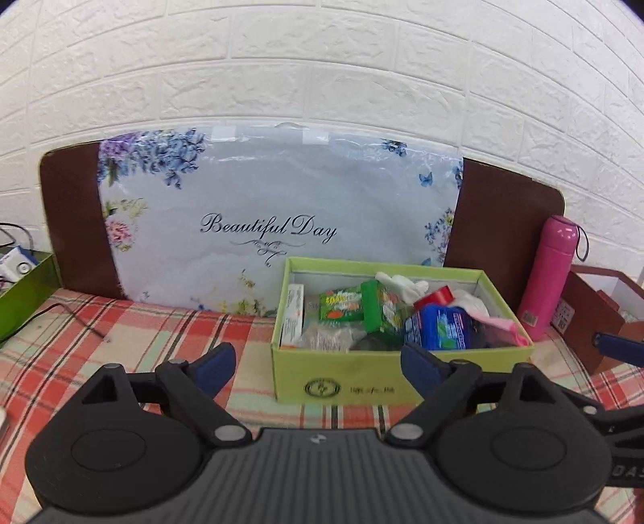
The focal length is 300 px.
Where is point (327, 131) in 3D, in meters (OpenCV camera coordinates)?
(0.011, -0.162, 0.317)

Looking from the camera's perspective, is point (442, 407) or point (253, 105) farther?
point (253, 105)

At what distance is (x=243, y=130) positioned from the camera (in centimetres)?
31.3

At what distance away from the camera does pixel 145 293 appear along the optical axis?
416 mm

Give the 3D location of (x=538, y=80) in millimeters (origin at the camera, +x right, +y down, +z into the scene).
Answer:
(319, -278, 273)

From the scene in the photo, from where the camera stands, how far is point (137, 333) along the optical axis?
1.151 ft

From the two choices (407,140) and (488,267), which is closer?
(407,140)

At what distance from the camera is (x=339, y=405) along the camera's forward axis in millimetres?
296

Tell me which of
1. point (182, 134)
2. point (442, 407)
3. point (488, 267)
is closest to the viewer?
point (442, 407)

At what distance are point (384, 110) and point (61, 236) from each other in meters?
0.536

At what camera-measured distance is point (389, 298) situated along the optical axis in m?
0.328

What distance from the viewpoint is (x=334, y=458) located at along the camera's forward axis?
52mm

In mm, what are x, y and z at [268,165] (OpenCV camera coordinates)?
(-57, -124, 329)

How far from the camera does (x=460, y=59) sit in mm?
276

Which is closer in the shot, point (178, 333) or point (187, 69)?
point (187, 69)

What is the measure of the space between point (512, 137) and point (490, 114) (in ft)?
0.164

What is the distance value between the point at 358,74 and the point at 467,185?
193 mm

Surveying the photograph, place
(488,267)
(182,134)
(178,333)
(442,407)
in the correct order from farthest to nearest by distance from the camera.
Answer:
(488,267), (178,333), (182,134), (442,407)

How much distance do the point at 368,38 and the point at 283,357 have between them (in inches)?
14.30

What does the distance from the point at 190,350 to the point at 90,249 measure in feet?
0.811

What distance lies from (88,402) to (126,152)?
363 millimetres

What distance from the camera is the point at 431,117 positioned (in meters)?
0.319

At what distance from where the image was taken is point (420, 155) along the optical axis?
1.062ft
